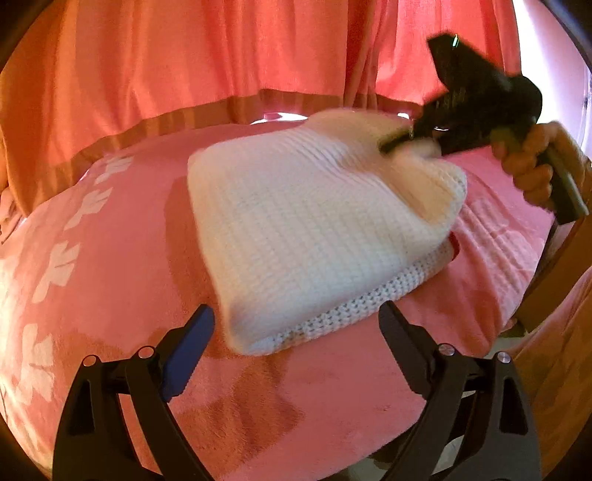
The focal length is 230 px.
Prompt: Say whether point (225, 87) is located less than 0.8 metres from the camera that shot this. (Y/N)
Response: Y

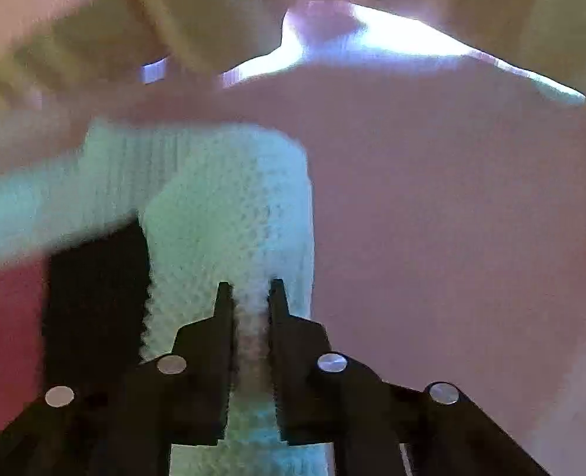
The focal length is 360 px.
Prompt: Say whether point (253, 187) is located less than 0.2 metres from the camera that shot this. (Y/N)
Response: Y

